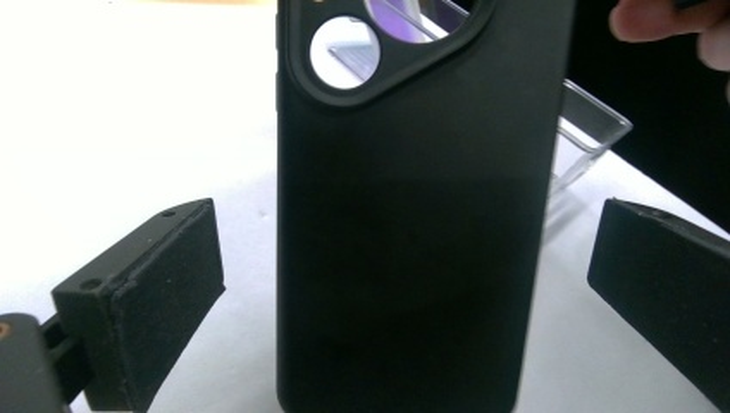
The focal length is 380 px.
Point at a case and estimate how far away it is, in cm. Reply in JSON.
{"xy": [414, 233], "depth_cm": 9.9}
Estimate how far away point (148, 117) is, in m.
0.234
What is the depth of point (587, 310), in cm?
24.3
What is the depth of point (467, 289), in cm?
10.3
